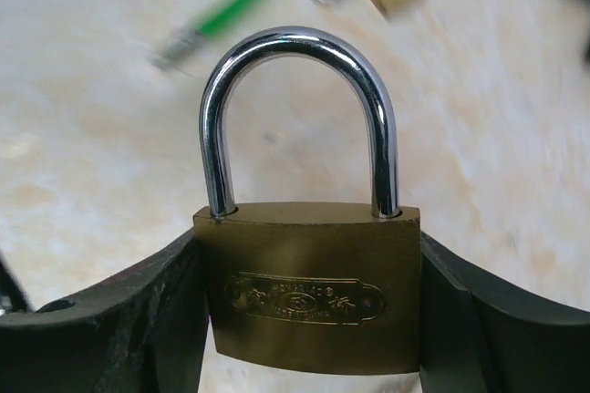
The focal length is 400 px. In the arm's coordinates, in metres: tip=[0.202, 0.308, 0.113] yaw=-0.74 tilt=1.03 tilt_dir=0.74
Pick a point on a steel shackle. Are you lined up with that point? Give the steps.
Steel shackle: at (295, 92)
Going straight down, the gripper lands at: (316, 231)
Offset right in the picture ≈ -0.002 m
Offset up in the picture ≈ 0.089 m
Picture right, in the arm's axes = (cos(yaw), sin(yaw)) = (cos(-0.74), sin(-0.74)) = (0.738, -0.674)
Picture up, in the arm's axes = (-sin(yaw), cos(yaw)) = (0.674, 0.738)
Move = offset right × picture right + offset up × picture up = -0.002 × (0.738, -0.674) + 0.089 × (0.674, 0.738) = (0.059, 0.067) m
Goal = tip + move = (0.202, 0.308) + (0.059, 0.067) = (0.261, 0.375) m
Distance to move = √(0.059² + 0.067²) = 0.089 m
Lined up (within 0.02 m)? 0.089 ≥ 0.02, so no
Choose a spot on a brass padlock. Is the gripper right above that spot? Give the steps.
Brass padlock: at (309, 292)
Going straight down, the gripper lands at: (316, 231)
Offset right in the picture ≈ -0.006 m
Offset up in the picture ≈ -0.017 m
Picture right, in the arm's axes = (cos(yaw), sin(yaw)) = (cos(-0.74), sin(-0.74)) = (0.738, -0.674)
Picture up, in the arm's axes = (-sin(yaw), cos(yaw)) = (0.674, 0.738)
Move = offset right × picture right + offset up × picture up = -0.006 × (0.738, -0.674) + (-0.017) × (0.674, 0.738) = (-0.016, -0.009) m
Goal = tip + move = (0.202, 0.308) + (-0.016, -0.009) = (0.186, 0.299) m
Distance to move = √((-0.016)² + (-0.009)²) = 0.018 m
Lined up (within 0.02 m)? 0.018 < 0.02, so yes
